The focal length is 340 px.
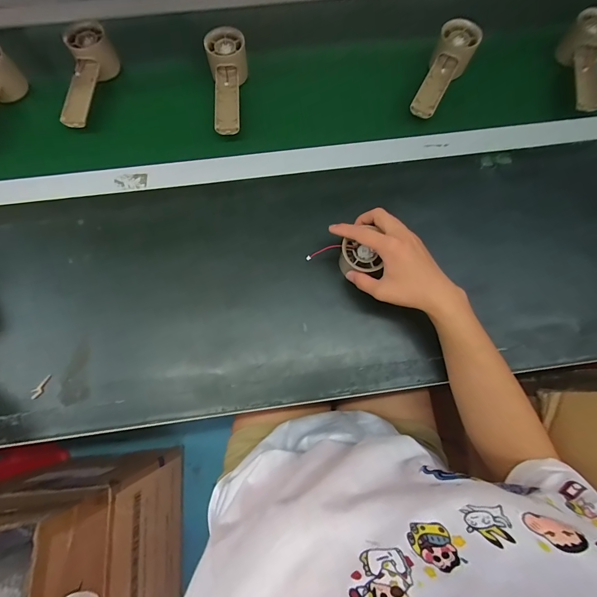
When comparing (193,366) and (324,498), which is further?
(193,366)

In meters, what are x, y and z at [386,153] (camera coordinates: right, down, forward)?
(0.133, -0.220, 0.506)

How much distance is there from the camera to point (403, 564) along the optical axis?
20.5 cm

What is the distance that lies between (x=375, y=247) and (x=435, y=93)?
11.48 inches

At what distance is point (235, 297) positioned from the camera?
1.404 feet

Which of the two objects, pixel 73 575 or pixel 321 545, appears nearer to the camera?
pixel 321 545

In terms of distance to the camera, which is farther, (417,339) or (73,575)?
(73,575)

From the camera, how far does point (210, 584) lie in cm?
22.4

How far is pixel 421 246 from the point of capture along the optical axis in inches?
14.71

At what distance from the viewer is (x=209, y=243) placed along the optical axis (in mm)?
436

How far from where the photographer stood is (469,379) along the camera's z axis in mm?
370

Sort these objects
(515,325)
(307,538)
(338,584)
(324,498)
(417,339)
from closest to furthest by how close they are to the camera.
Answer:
1. (338,584)
2. (307,538)
3. (324,498)
4. (417,339)
5. (515,325)

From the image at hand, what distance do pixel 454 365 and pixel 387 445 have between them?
0.372 ft

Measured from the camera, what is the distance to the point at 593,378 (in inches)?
16.35

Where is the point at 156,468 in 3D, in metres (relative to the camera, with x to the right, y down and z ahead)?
(-0.356, 0.426, 0.872)

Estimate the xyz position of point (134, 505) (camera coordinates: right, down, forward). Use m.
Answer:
(-0.350, 0.441, 0.744)

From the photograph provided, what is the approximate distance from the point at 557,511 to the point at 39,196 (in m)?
0.644

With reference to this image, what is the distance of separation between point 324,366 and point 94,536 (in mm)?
545

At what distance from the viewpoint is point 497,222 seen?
46.5cm

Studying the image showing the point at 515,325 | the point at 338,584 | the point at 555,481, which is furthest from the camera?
the point at 515,325

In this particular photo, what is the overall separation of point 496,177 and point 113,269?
0.537m

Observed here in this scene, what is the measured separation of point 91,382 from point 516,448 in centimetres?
47.5

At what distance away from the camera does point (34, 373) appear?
401mm
